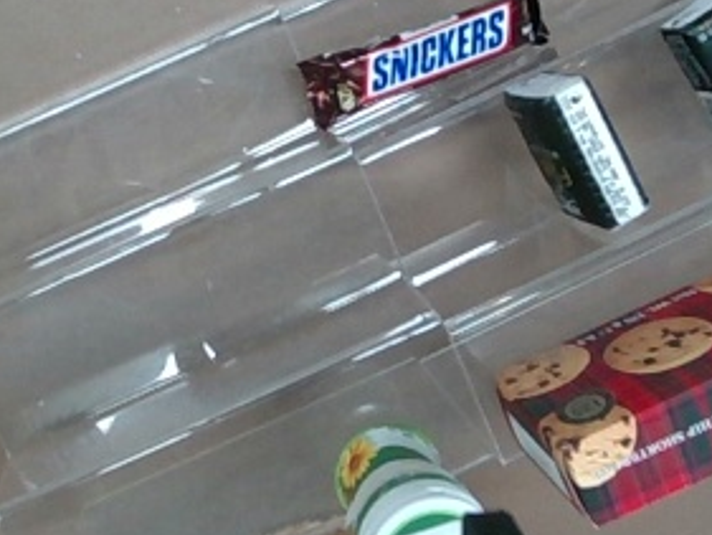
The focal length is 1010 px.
I want to know how far pixel (16, 533) is from pixel (196, 183).
A) 21 cm
B) 45 cm
C) 31 cm
D) 14 cm
A
does pixel (13, 84) sit further than 100 cm away from the lens
A) Yes
B) No
B
Which sits further from the lens, pixel (16, 533) or pixel (381, 135)?
A) pixel (16, 533)
B) pixel (381, 135)
B
